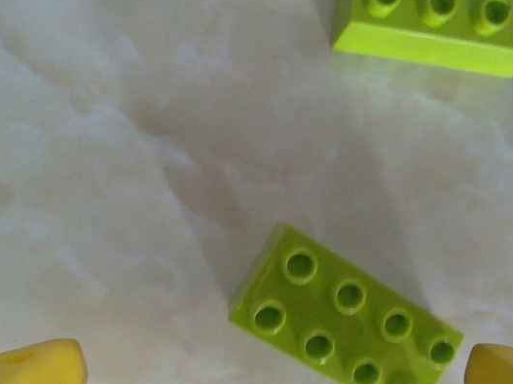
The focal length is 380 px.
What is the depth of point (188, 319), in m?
0.122
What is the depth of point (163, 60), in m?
0.117
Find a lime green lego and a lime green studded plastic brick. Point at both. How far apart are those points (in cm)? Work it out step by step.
Lime green lego: pixel (491, 29), depth: about 10.5 cm
Lime green studded plastic brick: pixel (308, 301), depth: about 10.5 cm
Difference in the image plane: about 9.1 cm
Depth difference = 10.5 - 10.5 = 0.0 cm
Total distance = sqrt(difference in the image plane^2 + depth difference^2) = sqrt(9.1^2 + 0.0^2) = 9.1 cm
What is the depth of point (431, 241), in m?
0.130
